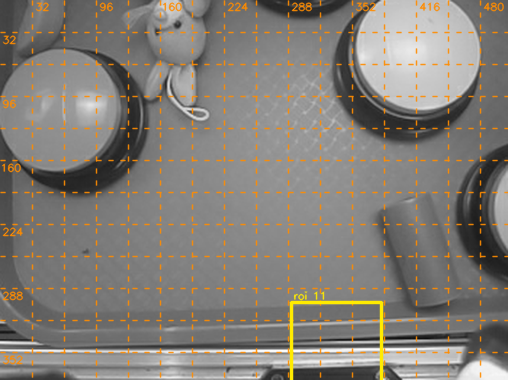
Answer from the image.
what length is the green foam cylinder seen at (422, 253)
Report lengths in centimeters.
Around 6.5 cm

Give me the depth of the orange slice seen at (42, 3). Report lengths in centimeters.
Around 28.2 cm

